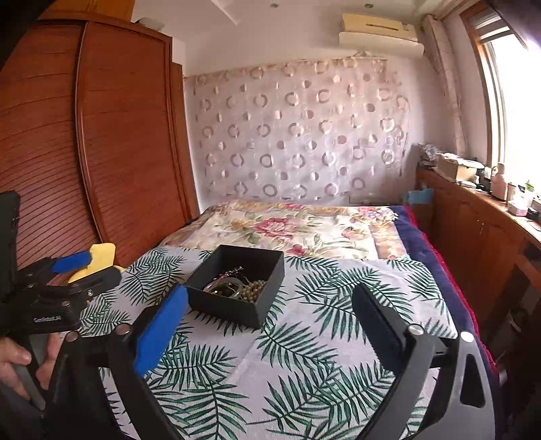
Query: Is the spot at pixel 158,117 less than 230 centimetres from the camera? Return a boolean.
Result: true
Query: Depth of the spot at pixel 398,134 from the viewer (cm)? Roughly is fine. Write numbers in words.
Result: one hundred sixty-two centimetres
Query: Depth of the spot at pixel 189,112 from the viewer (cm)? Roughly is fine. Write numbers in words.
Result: two hundred one centimetres
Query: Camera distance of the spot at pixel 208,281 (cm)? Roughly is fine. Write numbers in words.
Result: thirty-five centimetres
